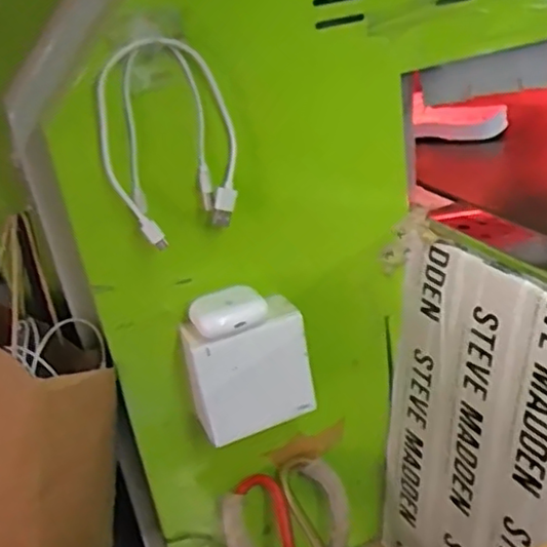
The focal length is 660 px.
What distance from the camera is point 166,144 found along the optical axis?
1.445 ft

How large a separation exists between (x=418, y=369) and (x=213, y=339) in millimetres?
193

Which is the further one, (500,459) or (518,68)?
(518,68)

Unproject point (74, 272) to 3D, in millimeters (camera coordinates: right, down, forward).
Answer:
(-147, -1, 493)

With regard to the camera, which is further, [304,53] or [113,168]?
[304,53]

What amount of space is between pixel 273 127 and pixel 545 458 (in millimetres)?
298

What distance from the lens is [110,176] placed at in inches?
16.71

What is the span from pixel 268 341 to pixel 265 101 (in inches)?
6.86

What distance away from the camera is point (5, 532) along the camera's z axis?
493 mm

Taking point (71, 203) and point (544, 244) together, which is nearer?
point (71, 203)

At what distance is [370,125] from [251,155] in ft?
0.330

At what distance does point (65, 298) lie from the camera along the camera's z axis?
1.672 feet

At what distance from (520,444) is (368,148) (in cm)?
24.7

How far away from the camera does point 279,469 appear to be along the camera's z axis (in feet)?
1.946

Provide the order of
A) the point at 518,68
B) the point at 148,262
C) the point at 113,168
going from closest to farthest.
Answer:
the point at 113,168 < the point at 148,262 < the point at 518,68

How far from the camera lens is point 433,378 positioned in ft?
1.796

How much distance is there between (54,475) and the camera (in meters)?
0.481

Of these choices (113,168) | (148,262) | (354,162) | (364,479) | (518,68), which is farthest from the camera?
(364,479)

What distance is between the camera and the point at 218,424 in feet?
1.613

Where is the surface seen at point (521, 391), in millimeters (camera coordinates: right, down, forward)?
(170, 81, 454)

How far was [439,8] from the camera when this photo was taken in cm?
49.6

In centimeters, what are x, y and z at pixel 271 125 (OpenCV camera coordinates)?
(-0.2, -10.9, 48.8)

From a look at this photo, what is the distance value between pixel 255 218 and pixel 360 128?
108 millimetres
